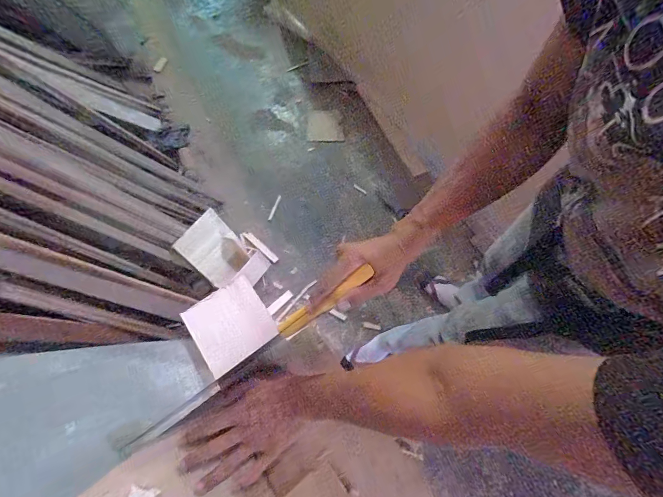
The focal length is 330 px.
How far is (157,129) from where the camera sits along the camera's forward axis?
152.1 centimetres

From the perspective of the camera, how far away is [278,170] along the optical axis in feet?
5.106

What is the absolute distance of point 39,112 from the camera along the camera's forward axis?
858 mm

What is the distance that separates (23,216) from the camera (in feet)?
2.585

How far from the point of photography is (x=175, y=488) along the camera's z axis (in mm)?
416

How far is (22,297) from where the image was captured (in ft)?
2.587

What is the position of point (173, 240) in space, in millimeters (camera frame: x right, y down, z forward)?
(-556, -28, 1158)

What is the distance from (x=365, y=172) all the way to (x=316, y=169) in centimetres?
23.9

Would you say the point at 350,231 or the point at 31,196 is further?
the point at 350,231

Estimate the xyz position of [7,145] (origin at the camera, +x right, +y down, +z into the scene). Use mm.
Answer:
(-758, -240, 770)

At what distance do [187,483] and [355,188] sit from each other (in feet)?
4.280

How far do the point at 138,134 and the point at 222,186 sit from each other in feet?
1.334

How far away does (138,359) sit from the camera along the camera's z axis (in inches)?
35.79

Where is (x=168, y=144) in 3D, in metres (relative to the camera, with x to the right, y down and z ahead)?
(-0.728, -0.464, 1.474)

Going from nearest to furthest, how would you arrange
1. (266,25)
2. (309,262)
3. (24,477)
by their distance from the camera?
(24,477), (309,262), (266,25)

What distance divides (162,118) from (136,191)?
69.0 cm

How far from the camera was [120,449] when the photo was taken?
0.691 metres

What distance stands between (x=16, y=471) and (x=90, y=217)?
1.991 feet

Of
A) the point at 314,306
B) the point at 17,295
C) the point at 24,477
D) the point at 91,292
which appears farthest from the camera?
the point at 91,292

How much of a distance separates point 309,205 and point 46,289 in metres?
0.978

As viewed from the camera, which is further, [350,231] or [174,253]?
[350,231]

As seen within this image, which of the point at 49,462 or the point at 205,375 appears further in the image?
the point at 205,375

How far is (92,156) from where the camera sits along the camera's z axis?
98.2cm
